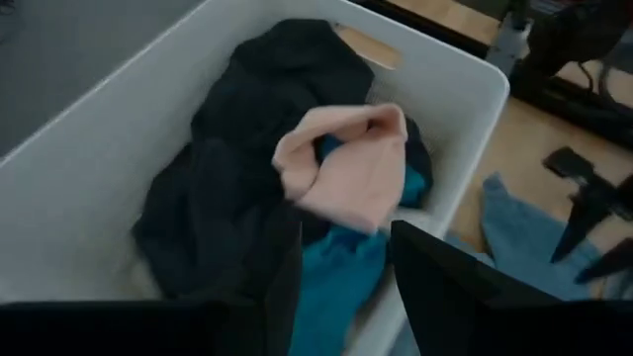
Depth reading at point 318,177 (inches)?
11.3

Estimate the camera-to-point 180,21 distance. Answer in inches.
12.1

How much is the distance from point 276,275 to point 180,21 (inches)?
12.6

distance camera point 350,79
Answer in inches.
13.6

